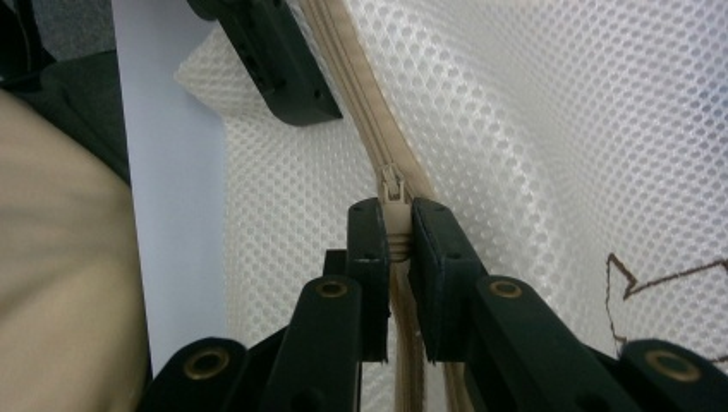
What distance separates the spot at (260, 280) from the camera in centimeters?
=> 13.9 centimeters
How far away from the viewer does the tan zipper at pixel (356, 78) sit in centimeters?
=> 9.7 centimeters
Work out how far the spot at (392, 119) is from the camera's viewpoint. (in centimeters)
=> 10.1 centimeters
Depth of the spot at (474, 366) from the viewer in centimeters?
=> 7.1 centimeters
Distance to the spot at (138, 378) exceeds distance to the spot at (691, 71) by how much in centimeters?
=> 6.0 centimeters
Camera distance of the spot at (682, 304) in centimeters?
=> 13.5 centimeters
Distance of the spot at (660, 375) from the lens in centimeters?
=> 5.2 centimeters
